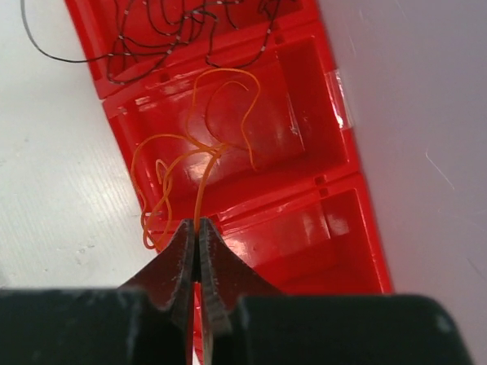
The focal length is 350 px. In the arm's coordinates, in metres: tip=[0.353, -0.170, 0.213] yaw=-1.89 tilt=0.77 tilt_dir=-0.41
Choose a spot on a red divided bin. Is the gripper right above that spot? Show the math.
Red divided bin: pixel (97, 15)
Where the gripper would land: (181, 178)
Offset right in the image: about -0.068 m
Offset up in the image: about 0.135 m
Image right, in the arm's axes = (cos(yaw), sin(yaw)) = (cos(-1.89), sin(-1.89)) = (-0.314, -0.949)
Image up, in the arm's axes = (-sin(yaw), cos(yaw)) = (0.949, -0.314)
Move = offset right * image right + offset up * image up = -0.068 * (-0.314, -0.949) + 0.135 * (0.949, -0.314) = (0.149, 0.022) m
New position = tip + move = (0.353, -0.170) + (0.149, 0.022) = (0.502, -0.148) m
Distance to move = sqrt(0.149^2 + 0.022^2) = 0.151 m
Lined up (within 0.02 m)? 0.151 >= 0.02, so no
